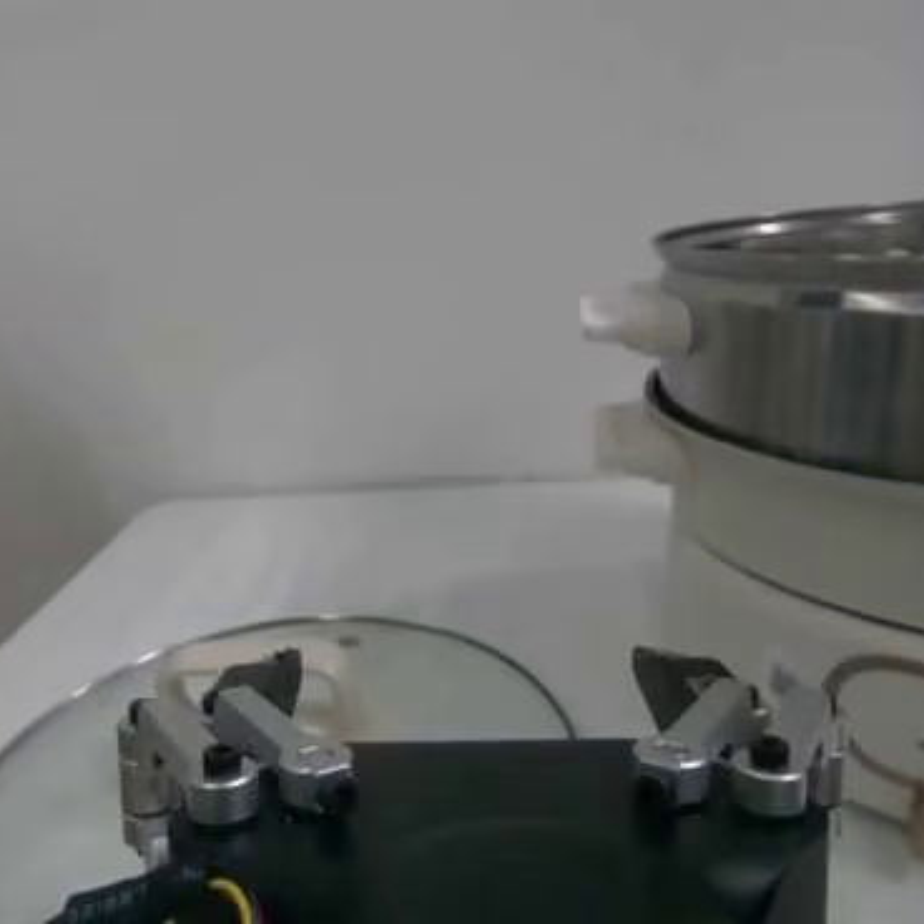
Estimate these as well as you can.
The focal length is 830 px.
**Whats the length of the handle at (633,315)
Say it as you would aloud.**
Two inches

